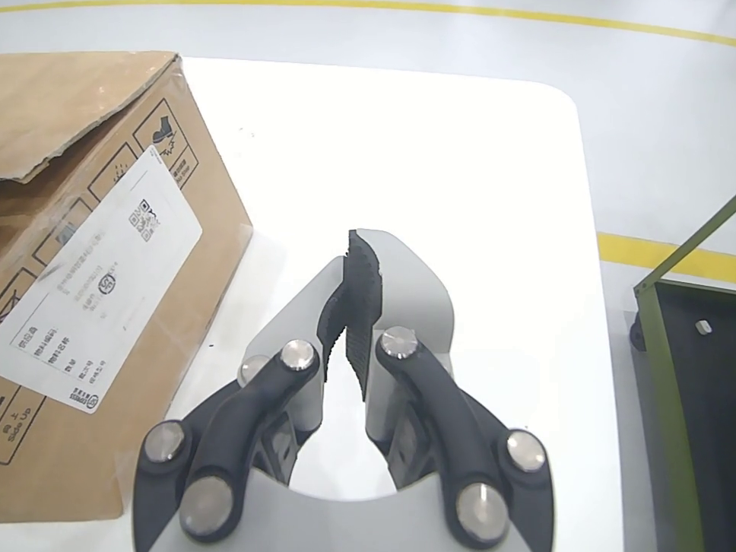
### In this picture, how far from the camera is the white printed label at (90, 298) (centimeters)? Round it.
~18 centimeters

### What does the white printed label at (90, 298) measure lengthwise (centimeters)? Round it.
~13 centimeters

